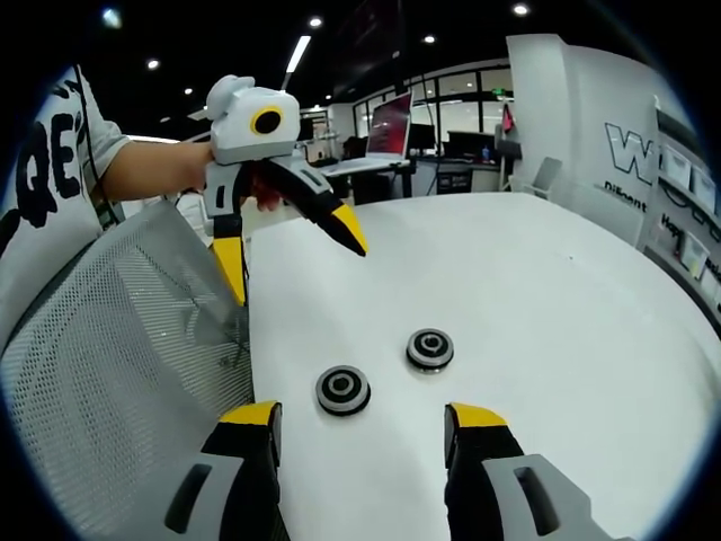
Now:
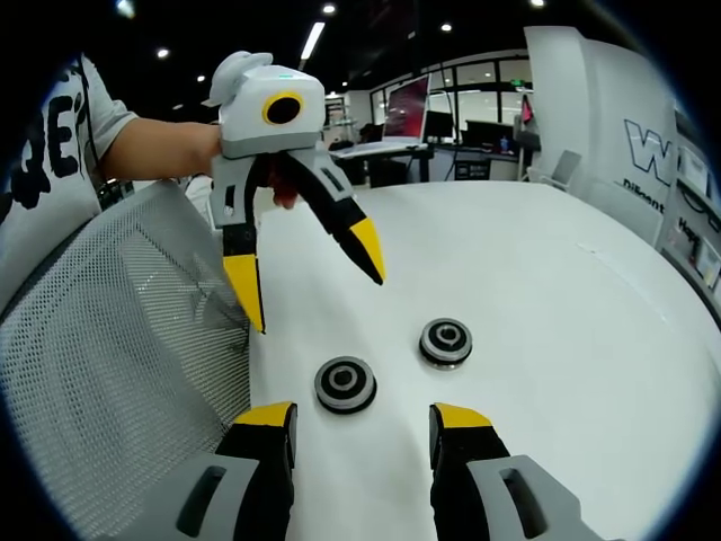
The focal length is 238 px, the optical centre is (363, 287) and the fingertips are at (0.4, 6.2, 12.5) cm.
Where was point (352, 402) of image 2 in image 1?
[349, 405]
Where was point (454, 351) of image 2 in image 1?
[437, 356]
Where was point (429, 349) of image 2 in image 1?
[415, 356]
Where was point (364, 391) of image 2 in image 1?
[360, 395]
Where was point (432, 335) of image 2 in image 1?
[417, 343]
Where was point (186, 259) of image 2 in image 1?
[181, 276]
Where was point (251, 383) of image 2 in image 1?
[253, 395]
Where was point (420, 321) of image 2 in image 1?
[407, 332]
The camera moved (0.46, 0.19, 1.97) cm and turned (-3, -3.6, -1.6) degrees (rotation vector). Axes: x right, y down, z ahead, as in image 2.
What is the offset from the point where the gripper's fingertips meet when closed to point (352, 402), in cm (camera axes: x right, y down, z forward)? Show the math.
Same point in image 1: (349, 405)
Lens distortion: too large to triangulate
Depth ~ 14.1 cm
Right of the camera ~ -0.7 cm
Down from the camera ~ 7.4 cm
From the fingertips = (right, down, depth) - fingertips = (-0.7, 7.4, 14.1) - (0.4, 6.2, 12.5) = (-1.1, 1.2, 1.6) cm
Would the fingertips close on that exact spot? no
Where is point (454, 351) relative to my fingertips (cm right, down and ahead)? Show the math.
Same point in image 1: (437, 356)
Lens distortion: small
With the camera's turn undone = (437, 356) rotated by (3, 3.6, 1.6) degrees = (451, 346)
Disparity in y = 346 - 351 = -5 px, too small to triangulate
Depth ~ 16.5 cm
Right of the camera ~ 6.8 cm
Down from the camera ~ 4.7 cm
From the fingertips = (right, down, depth) - fingertips = (6.8, 4.7, 16.5) - (0.4, 6.2, 12.5) = (6.4, -1.5, 4.0) cm
Would the fingertips close on that exact spot? no
